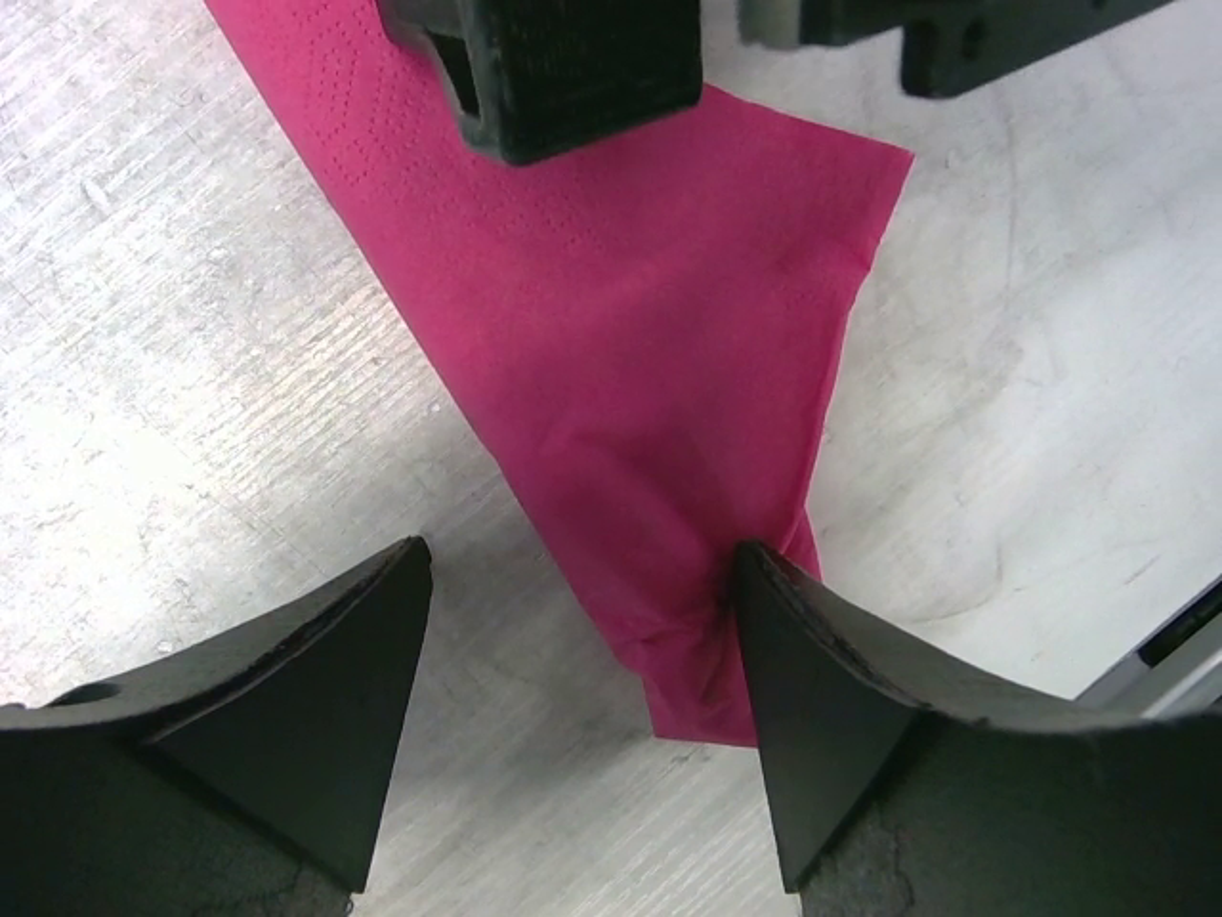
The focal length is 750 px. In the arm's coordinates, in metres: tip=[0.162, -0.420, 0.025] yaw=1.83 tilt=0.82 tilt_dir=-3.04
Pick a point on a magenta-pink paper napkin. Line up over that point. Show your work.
Magenta-pink paper napkin: at (625, 304)
Where the gripper would land: (581, 552)
Error right in the image ~ 0.007 m
Error up in the image ~ 0.048 m
Image right, in the arm's axes = (cos(yaw), sin(yaw)) = (cos(1.83), sin(1.83)) = (-0.256, 0.967)
Image up, in the arm's axes = (-sin(yaw), cos(yaw)) = (-0.967, -0.256)
Move = error right * image right + error up * image up = 0.007 * (-0.256, 0.967) + 0.048 * (-0.967, -0.256) = (-0.048, -0.006) m
Goal = tip + move = (0.162, -0.420) + (-0.048, -0.006) = (0.114, -0.426) m
Length of the move = sqrt((-0.048)**2 + (-0.006)**2) = 0.048 m
Already lined up (within 0.02 m)? 0.048 >= 0.02, so no
